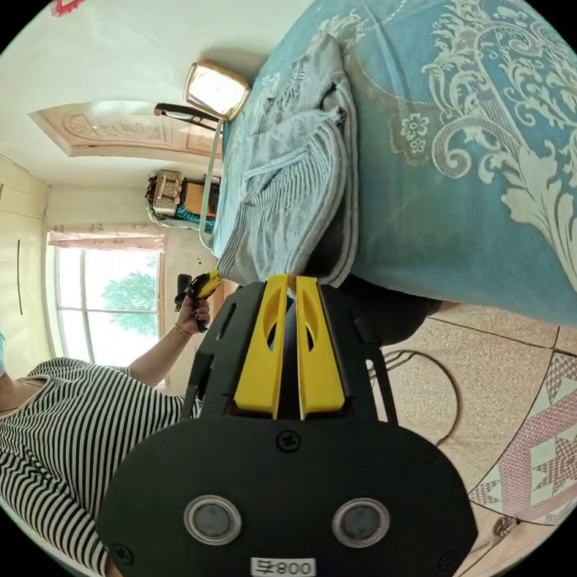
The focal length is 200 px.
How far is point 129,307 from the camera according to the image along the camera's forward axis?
287.7 cm

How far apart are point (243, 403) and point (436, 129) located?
10.48 inches

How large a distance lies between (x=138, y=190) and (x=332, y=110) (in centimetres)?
344.0

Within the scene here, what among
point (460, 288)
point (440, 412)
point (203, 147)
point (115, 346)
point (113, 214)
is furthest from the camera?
point (115, 346)

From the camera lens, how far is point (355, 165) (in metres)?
0.224

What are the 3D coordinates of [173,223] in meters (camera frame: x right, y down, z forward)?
(-1.520, -0.840, 2.360)

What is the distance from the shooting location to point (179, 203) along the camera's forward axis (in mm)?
2136

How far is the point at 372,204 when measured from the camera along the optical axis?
0.214 metres

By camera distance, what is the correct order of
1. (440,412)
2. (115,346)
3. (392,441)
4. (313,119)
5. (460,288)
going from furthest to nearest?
(115,346)
(440,412)
(313,119)
(460,288)
(392,441)

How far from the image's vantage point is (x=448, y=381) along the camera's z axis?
0.527 meters

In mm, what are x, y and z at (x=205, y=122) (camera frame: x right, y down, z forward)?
(-622, -1219, 1138)

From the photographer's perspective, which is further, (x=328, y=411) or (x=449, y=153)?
(x=449, y=153)

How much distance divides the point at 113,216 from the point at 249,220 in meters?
3.185

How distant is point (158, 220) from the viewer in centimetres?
221.8

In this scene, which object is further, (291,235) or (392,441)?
(291,235)

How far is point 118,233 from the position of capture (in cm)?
235.2

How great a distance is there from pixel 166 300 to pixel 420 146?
11.815 ft

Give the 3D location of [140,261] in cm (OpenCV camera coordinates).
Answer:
(-237.4, -42.1, 275.3)

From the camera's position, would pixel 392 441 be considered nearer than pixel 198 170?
Yes

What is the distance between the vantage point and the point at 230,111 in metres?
0.943

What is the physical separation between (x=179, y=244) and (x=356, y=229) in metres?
3.276

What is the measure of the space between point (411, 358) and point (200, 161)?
2542mm

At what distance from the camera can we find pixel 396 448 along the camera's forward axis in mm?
42
